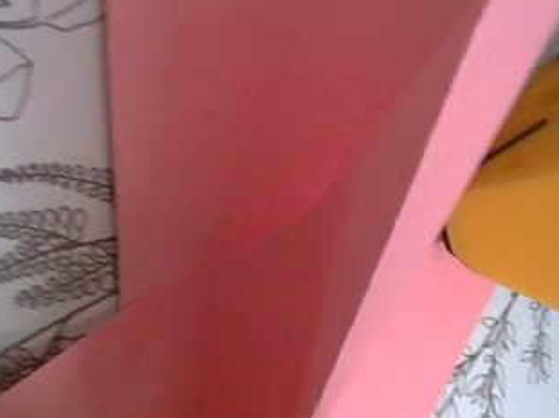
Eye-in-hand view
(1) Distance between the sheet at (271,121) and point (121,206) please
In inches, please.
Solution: 0.8 inches.
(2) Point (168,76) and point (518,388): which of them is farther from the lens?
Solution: Point (518,388).
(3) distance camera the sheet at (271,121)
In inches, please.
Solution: 3.4 inches.
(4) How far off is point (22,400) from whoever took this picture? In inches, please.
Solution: 3.0 inches.
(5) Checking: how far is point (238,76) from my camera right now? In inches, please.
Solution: 3.4 inches.
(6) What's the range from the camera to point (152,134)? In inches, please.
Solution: 3.4 inches.
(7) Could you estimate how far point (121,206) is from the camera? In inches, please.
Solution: 3.4 inches.
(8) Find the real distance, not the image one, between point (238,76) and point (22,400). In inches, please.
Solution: 1.8 inches.
